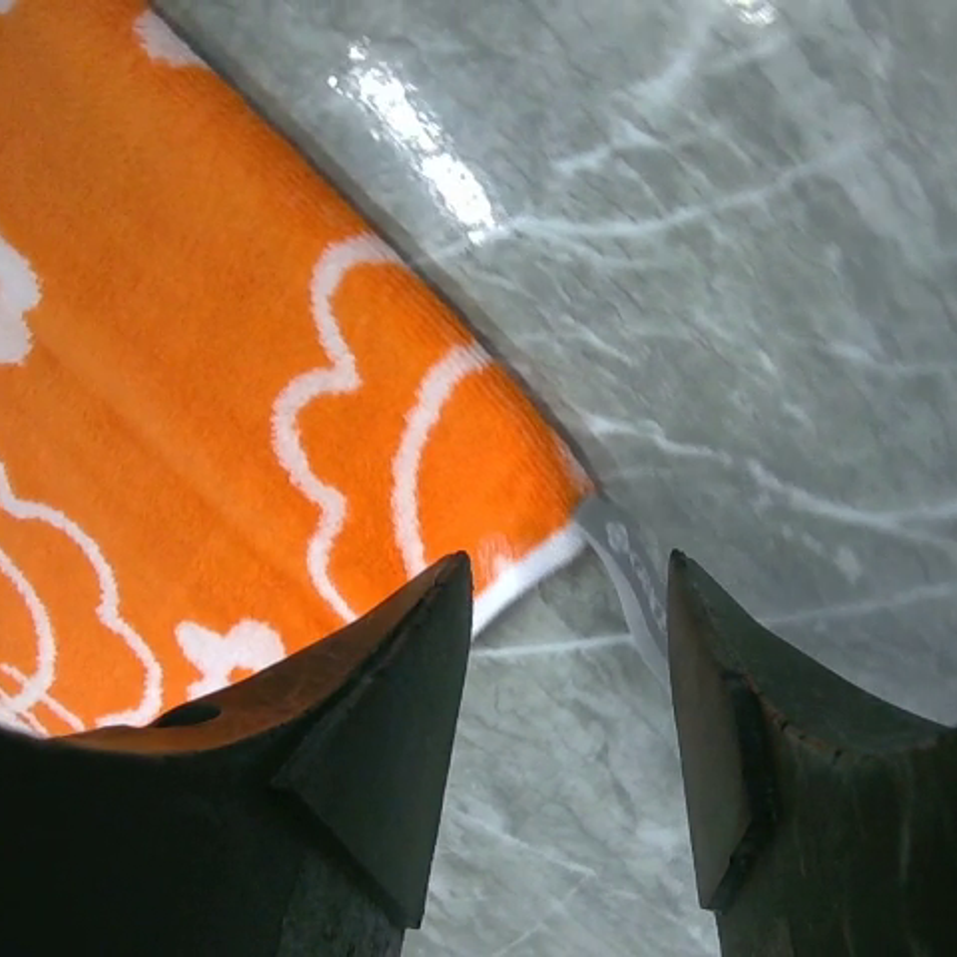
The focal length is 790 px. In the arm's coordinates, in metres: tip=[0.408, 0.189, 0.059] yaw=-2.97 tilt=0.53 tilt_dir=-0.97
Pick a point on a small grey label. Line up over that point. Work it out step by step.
Small grey label: pixel (611, 529)
Where the gripper would land: (615, 486)
Error right in the picture: about 0.000 m
Error up in the picture: about -0.010 m
Picture right, in the arm's axes = (cos(yaw), sin(yaw)) = (cos(-2.97), sin(-2.97)) = (-0.985, -0.171)
Picture up, in the arm's axes = (-sin(yaw), cos(yaw)) = (0.171, -0.985)
Move = error right * picture right + error up * picture up = 0.000 * (-0.985, -0.171) + (-0.010) * (0.171, -0.985) = (-0.002, 0.010) m
Goal = tip + move = (0.408, 0.189) + (-0.002, 0.010) = (0.406, 0.199) m
Length of the move = sqrt((-0.002)^2 + 0.010^2) = 0.010 m
Lined up before the move (within 0.02 m)? 0.010 < 0.02, so yes
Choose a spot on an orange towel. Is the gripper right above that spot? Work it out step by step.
Orange towel: pixel (222, 423)
Where the gripper would land: (615, 486)
Error right in the picture: about -0.101 m
Error up in the picture: about 0.010 m
Picture right, in the arm's axes = (cos(yaw), sin(yaw)) = (cos(-2.97), sin(-2.97)) = (-0.985, -0.171)
Picture up, in the arm's axes = (-sin(yaw), cos(yaw)) = (0.171, -0.985)
Move = error right * picture right + error up * picture up = -0.101 * (-0.985, -0.171) + 0.010 * (0.171, -0.985) = (0.101, 0.007) m
Goal = tip + move = (0.408, 0.189) + (0.101, 0.007) = (0.509, 0.196) m
Length of the move = sqrt(0.101^2 + 0.007^2) = 0.101 m
Lined up (within 0.02 m)? 0.101 >= 0.02, so no
